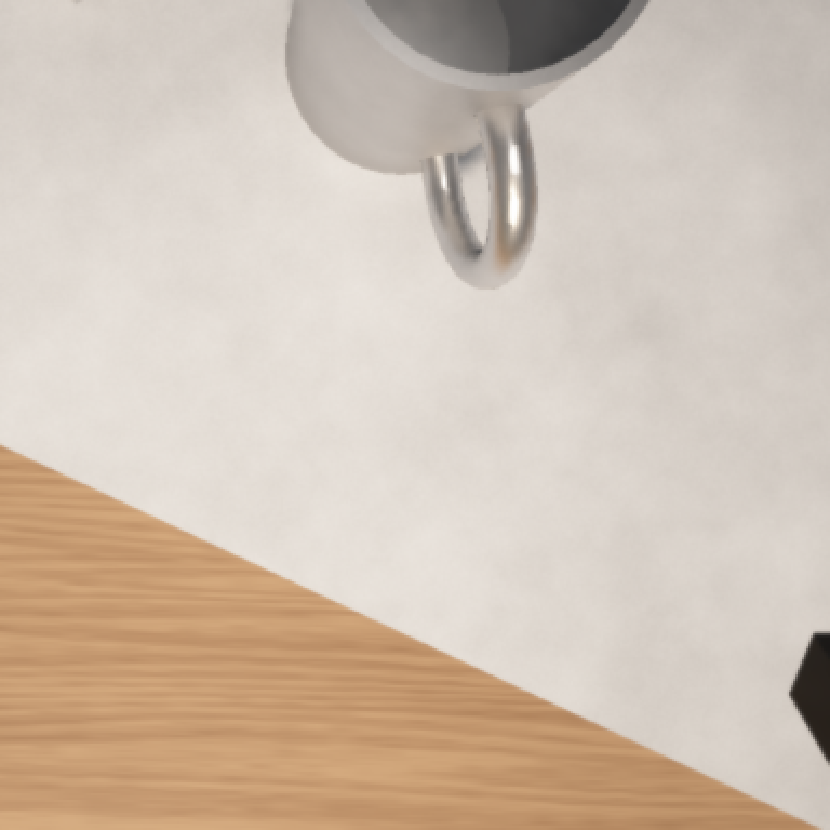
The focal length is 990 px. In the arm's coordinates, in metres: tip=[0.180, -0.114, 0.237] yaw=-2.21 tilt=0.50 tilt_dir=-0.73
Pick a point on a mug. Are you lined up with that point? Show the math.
Mug: at (439, 106)
Spot straight below the gripper: (276, 466)
Gap right in the picture ≈ 0.031 m
Gap up in the picture ≈ 0.086 m
Picture right, in the arm's axes = (cos(yaw), sin(yaw)) = (cos(-2.21), sin(-2.21)) = (-0.597, -0.803)
Picture up, in the arm's axes = (-sin(yaw), cos(yaw)) = (0.803, -0.597)
Move = gap right × picture right + gap up × picture up = 0.031 × (-0.597, -0.803) + 0.086 × (0.803, -0.597) = (0.051, -0.076) m
Goal = tip + move = (0.180, -0.114) + (0.051, -0.076) = (0.231, -0.190) m
Distance to move = √(0.051² + (-0.076)²) = 0.092 m
Lined up (within 0.02 m)? 0.092 ≥ 0.02, so no
